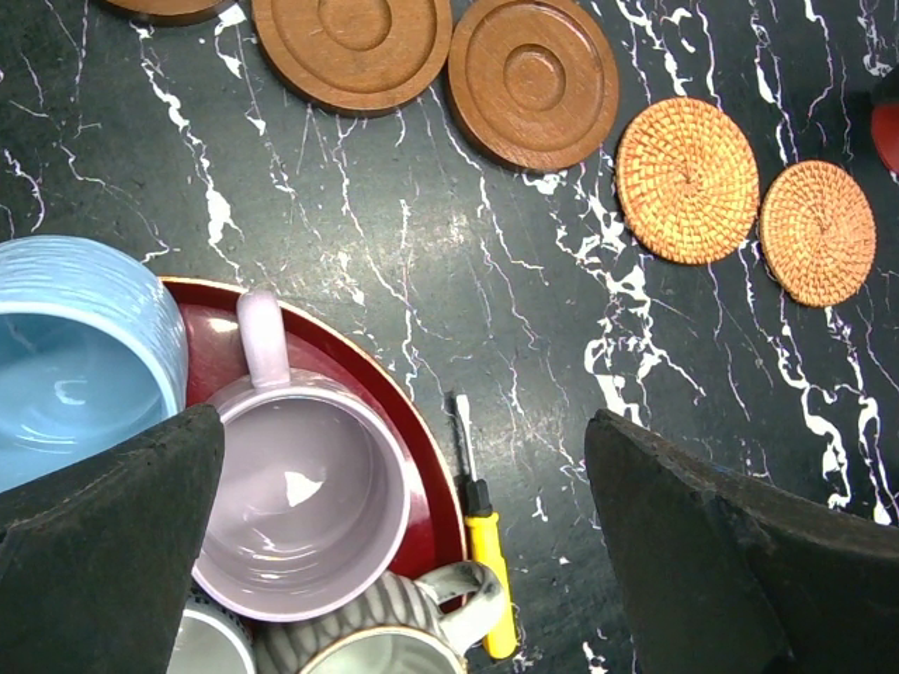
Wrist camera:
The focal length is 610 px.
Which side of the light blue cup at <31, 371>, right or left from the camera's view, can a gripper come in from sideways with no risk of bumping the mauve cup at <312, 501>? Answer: left
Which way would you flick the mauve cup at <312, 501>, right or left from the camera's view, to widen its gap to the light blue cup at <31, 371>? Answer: right
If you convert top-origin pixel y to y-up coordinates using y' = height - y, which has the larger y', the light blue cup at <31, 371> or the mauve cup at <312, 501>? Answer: the light blue cup
